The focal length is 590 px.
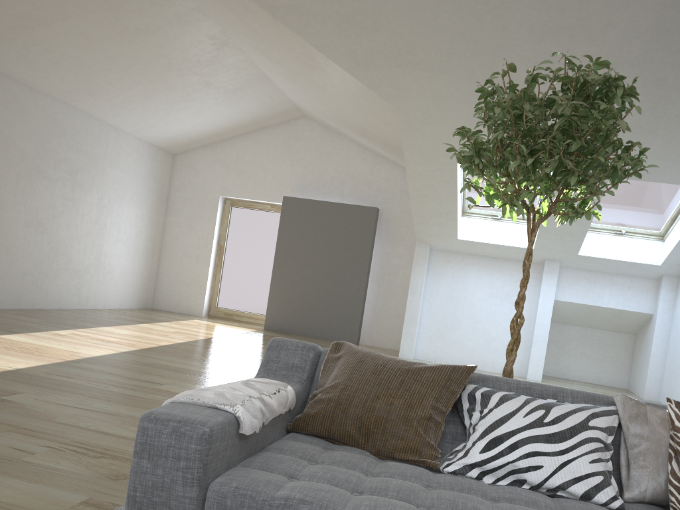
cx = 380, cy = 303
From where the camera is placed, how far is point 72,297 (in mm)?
8530

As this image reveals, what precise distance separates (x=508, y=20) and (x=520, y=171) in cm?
260

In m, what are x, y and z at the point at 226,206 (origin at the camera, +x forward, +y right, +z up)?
(10.49, -2.75, 1.73)

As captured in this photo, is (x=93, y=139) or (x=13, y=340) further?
(x=93, y=139)

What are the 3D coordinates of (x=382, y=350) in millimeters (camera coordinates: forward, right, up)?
(9338, 32, -735)

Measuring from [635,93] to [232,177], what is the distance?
8908 millimetres

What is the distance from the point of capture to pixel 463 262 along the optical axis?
8.66m

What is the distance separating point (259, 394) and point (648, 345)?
25.0 ft

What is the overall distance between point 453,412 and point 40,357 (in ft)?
13.0

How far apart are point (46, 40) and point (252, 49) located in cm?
221

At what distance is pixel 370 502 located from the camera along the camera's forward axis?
1452 mm

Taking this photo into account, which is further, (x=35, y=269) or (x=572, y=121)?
(x=35, y=269)

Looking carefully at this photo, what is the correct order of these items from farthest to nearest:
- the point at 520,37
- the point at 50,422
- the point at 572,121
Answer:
the point at 520,37
the point at 50,422
the point at 572,121

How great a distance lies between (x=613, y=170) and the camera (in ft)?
7.49

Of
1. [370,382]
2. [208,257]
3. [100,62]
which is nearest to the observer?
[370,382]

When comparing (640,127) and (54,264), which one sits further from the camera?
(54,264)

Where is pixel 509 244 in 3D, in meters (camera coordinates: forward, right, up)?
(8.15, 1.77, 0.83)

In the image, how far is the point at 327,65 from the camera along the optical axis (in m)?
5.79

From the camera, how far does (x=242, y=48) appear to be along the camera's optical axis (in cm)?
738

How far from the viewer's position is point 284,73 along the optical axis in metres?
7.43

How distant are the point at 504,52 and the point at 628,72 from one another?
104cm

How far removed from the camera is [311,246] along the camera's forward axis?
966cm

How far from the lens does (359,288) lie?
9.50m
